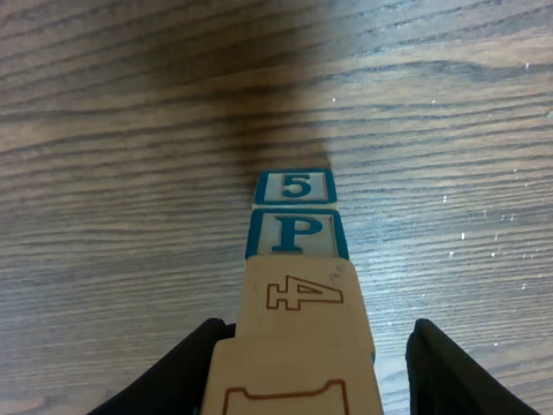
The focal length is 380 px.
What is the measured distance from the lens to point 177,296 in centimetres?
19.2

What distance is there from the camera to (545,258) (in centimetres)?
16.8

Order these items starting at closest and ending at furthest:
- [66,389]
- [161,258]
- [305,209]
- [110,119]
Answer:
[305,209] < [110,119] < [161,258] < [66,389]

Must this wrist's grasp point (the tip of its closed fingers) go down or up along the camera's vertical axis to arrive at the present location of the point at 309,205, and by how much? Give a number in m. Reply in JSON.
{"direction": "up", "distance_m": 0.034}

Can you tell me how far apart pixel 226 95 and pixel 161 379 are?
0.342 ft

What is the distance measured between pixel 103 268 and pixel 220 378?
5.46 inches

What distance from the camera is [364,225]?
0.165m

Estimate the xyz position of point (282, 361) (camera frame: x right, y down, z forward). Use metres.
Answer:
(0.001, 0.028, 0.068)

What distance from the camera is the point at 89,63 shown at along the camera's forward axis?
0.140 meters

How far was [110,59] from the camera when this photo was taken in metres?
0.138

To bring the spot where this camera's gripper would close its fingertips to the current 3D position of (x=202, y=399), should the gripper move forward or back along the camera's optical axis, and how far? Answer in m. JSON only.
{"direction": "back", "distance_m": 0.027}

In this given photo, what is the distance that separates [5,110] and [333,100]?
12.4 centimetres

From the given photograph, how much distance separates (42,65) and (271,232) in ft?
0.345

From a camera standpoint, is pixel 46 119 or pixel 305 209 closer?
pixel 305 209

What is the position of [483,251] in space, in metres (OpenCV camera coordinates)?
(0.098, 0.021, 0.168)

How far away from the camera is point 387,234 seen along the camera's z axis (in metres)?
0.167

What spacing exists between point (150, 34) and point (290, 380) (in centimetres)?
12.2

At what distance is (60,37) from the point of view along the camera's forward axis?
136mm

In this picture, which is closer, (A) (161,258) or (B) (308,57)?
(B) (308,57)

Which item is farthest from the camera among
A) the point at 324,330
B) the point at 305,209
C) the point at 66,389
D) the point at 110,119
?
the point at 66,389

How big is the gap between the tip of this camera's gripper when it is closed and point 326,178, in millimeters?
68

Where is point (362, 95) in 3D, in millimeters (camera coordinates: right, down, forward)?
(32, -42, 138)

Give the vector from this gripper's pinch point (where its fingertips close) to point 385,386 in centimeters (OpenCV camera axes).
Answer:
(5.8, 7.4, 12.4)

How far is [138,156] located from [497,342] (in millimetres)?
206

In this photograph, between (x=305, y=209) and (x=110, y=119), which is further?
(x=110, y=119)

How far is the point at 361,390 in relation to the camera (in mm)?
62

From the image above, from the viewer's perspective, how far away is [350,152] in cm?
14.9
